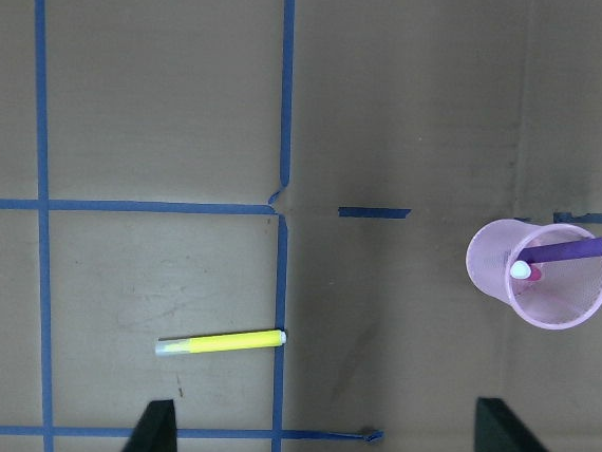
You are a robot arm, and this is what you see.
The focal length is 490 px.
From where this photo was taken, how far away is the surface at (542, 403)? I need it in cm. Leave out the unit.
52.8
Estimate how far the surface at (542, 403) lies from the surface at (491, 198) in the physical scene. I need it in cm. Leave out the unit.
23.0
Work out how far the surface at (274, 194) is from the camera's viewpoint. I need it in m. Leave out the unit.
0.488
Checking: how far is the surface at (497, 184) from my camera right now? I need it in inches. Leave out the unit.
19.7
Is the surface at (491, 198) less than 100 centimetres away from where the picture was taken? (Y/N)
Y.
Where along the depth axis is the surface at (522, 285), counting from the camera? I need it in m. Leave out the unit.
0.507
